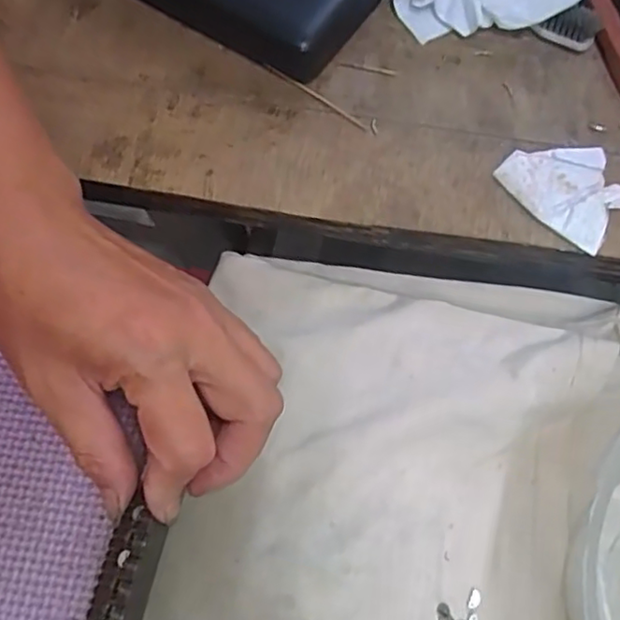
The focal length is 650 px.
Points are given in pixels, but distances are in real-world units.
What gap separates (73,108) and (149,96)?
0.034 metres

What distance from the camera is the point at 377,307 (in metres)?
0.287

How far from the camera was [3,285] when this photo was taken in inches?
8.88

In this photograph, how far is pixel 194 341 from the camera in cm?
22.5

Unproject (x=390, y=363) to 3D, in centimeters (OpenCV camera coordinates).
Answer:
(3.4, 2.2, 27.3)

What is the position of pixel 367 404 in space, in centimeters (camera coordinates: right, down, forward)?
(2.4, 3.8, 26.4)

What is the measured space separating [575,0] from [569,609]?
25.8cm

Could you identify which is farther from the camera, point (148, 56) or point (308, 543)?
point (148, 56)

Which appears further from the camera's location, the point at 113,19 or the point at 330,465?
the point at 113,19

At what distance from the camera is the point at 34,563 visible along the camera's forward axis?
0.845ft

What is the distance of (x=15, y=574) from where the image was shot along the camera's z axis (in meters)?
0.256

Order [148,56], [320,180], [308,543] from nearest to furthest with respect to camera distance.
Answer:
[308,543] < [320,180] < [148,56]

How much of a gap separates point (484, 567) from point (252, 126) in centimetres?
20.9

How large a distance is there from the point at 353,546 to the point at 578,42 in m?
0.247

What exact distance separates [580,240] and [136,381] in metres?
0.182

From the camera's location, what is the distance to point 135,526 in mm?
246

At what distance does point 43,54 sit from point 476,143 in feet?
0.674

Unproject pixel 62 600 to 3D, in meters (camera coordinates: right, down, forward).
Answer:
(-0.091, 0.107, 0.252)

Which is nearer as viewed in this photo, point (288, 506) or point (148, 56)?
point (288, 506)

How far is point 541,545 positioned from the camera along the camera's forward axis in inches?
10.21

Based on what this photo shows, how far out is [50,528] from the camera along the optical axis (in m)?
0.262

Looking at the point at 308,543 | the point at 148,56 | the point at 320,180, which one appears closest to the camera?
the point at 308,543

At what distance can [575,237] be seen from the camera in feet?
0.862
